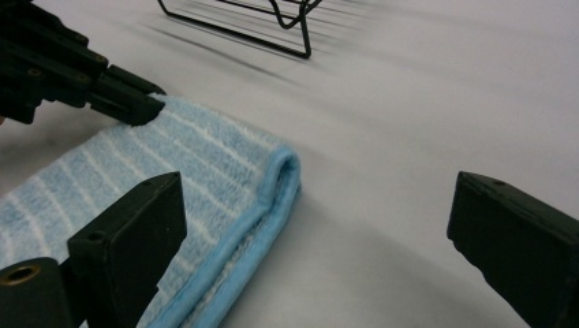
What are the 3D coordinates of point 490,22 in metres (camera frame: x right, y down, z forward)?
(0.147, -0.103, 0.215)

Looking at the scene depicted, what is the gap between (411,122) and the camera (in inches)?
6.87

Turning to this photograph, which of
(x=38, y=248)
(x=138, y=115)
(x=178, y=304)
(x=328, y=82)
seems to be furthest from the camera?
(x=328, y=82)

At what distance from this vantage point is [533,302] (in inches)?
2.64

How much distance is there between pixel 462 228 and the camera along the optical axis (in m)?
0.086

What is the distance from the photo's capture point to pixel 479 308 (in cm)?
11.5

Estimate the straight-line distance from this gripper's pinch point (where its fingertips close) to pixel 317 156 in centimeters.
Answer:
6.2

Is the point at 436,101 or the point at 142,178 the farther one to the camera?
the point at 436,101

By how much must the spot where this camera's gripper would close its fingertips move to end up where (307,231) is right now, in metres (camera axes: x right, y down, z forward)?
(0.001, 0.027, 0.034)

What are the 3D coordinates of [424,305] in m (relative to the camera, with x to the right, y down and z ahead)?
(0.054, 0.057, 0.119)

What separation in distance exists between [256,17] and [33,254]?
0.250m

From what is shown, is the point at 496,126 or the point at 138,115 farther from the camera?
the point at 138,115

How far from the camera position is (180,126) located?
0.174 m

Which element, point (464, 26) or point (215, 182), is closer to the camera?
point (215, 182)

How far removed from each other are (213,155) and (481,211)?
12.0 cm

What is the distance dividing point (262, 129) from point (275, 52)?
0.084 metres

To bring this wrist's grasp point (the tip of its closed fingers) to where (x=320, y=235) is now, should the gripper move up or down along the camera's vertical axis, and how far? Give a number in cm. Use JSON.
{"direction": "down", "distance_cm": 2.8}

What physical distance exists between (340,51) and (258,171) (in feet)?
0.443

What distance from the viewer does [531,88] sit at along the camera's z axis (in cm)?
17.3

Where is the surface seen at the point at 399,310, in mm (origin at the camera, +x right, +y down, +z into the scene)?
(45, 60, 119)

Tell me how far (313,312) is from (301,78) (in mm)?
155

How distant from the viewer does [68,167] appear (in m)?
0.176

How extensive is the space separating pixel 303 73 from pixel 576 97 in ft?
0.530

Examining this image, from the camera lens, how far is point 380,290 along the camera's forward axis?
0.411ft

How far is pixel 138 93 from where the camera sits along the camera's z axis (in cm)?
19.1

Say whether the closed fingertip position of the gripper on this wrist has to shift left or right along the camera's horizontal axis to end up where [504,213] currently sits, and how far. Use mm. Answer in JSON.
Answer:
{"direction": "right", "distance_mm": 44}

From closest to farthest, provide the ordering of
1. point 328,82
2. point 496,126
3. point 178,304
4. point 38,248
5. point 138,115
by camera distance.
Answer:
1. point 178,304
2. point 38,248
3. point 496,126
4. point 138,115
5. point 328,82
